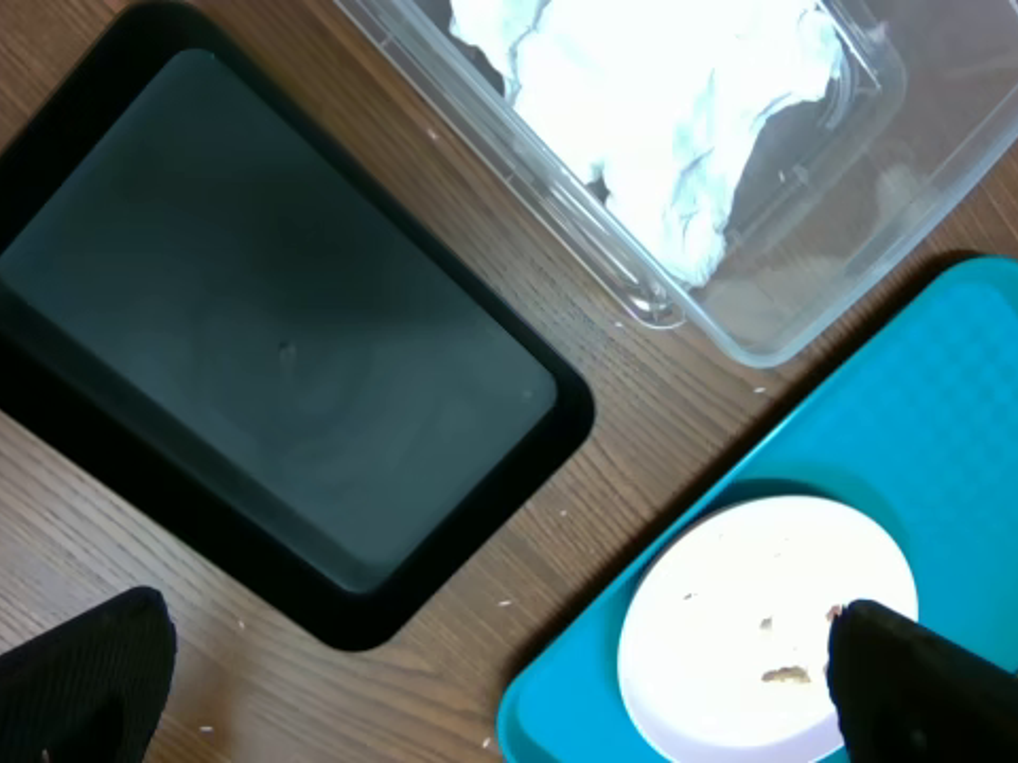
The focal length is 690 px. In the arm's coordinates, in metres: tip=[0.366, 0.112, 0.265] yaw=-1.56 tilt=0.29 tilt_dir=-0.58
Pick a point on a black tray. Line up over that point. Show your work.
Black tray: at (268, 363)
Spot straight below the gripper: (418, 340)
Offset right in the picture ≈ -0.075 m
Offset up in the picture ≈ -0.010 m
Picture right, in the arm's axes = (cos(yaw), sin(yaw)) = (cos(-1.56), sin(-1.56)) = (0.011, -1.000)
Picture up, in the arm's axes = (-sin(yaw), cos(yaw)) = (1.000, 0.011)
Move = offset right × picture right + offset up × picture up = -0.075 × (0.011, -1.000) + (-0.010) × (1.000, 0.011) = (-0.011, 0.075) m
Goal = tip + move = (0.366, 0.112) + (-0.011, 0.075) = (0.355, 0.187) m
Length of the move = √((-0.011)² + 0.075²) = 0.076 m
Lined up to begin with (within 0.02 m)? 0.076 ≥ 0.02, so no
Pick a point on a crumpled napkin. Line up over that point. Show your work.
Crumpled napkin: at (675, 107)
Spot straight below the gripper: (418, 340)
Offset right in the picture ≈ 0.124 m
Offset up in the picture ≈ 0.116 m
Picture right, in the arm's axes = (cos(yaw), sin(yaw)) = (cos(-1.56), sin(-1.56)) = (0.011, -1.000)
Picture up, in the arm's axes = (-sin(yaw), cos(yaw)) = (1.000, 0.011)
Move = offset right × picture right + offset up × picture up = 0.124 × (0.011, -1.000) + 0.116 × (1.000, 0.011) = (0.117, -0.123) m
Goal = tip + move = (0.366, 0.112) + (0.117, -0.123) = (0.483, -0.011) m
Length of the move = √(0.117² + (-0.123)²) = 0.170 m
Lined up to begin with (within 0.02 m)? 0.170 ≥ 0.02, so no
